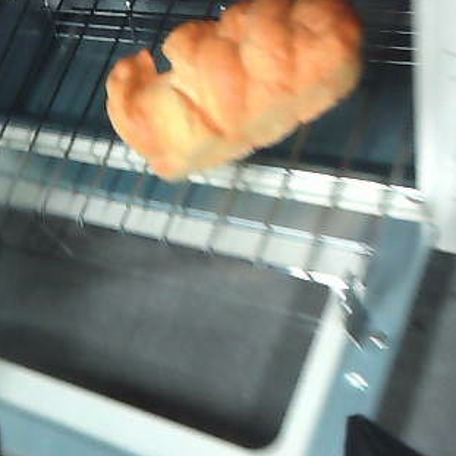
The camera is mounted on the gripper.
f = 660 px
Prompt: will need to grip the bread, how wide is it
A) 2 inches
B) 1 inch
Response: A

Prompt: What's the overall length of the bread?
A) 11 inches
B) 4 inches
C) 18 inches
D) 7 inches
Response: B

Prompt: How much distance separates the camera from the oven?
A) 93 inches
B) 50 inches
C) 27 inches
D) 14 inches
Response: D

Prompt: depth of the bread
A) 5 inches
B) 10 inches
Response: B

